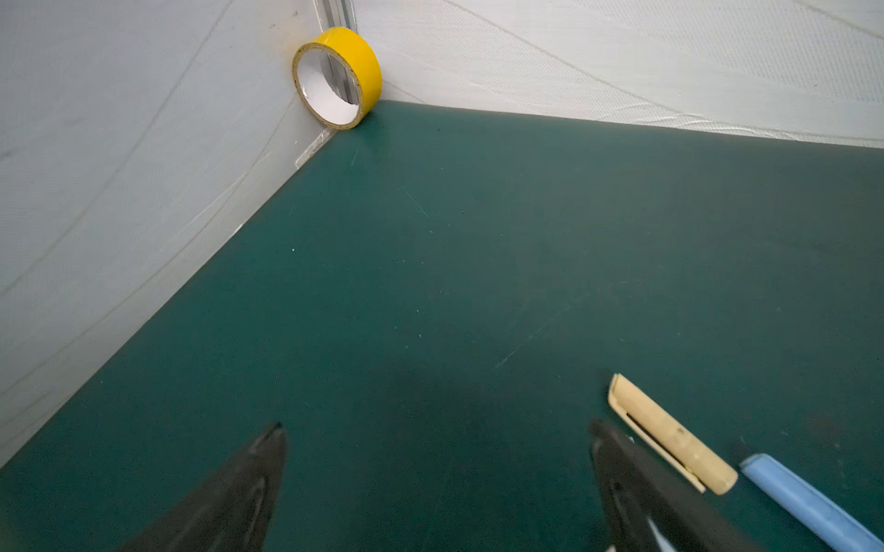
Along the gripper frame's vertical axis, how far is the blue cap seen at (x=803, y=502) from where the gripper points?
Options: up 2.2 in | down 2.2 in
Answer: down 2.2 in
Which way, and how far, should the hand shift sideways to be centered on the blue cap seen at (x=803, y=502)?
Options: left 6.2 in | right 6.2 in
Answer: right 6.2 in
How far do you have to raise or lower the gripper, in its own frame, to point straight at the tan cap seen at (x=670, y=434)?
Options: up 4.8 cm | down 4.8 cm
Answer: down 4.8 cm
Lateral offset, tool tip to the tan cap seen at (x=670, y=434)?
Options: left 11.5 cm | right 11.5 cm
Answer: right 11.5 cm
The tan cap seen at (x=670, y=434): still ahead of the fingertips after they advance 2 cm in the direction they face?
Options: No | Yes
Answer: Yes
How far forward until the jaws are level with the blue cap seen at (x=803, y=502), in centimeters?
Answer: 1.2 cm.
